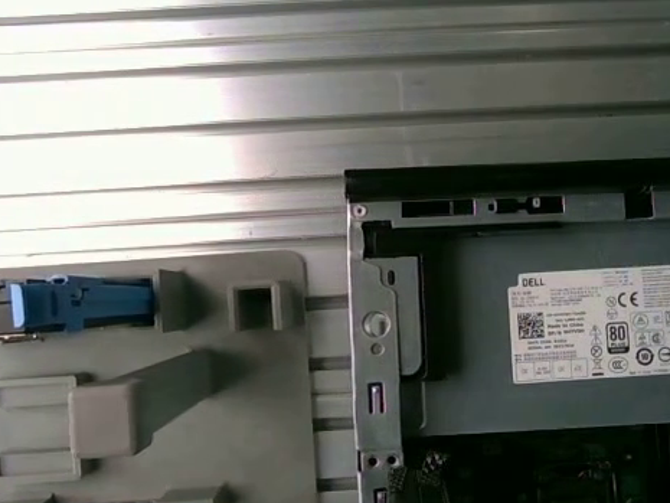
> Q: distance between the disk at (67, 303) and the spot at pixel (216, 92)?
19.4 cm
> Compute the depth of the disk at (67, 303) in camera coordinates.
24.8 cm
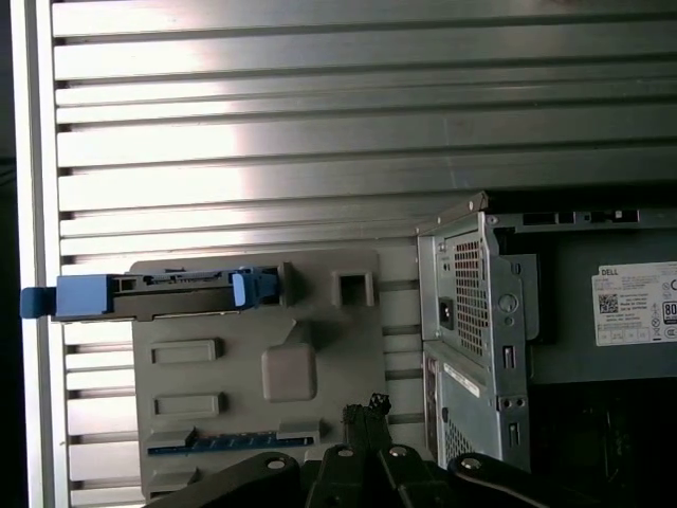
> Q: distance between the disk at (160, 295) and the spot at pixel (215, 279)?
3.0 cm
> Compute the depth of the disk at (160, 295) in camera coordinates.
21.8 cm
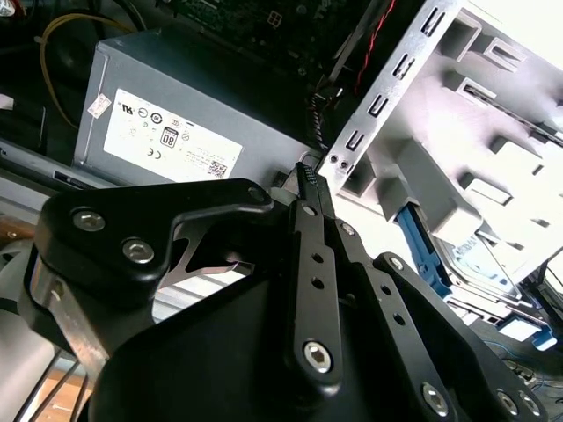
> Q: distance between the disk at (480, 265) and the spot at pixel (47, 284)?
33.4 cm
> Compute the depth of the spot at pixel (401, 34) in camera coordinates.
16.8 cm
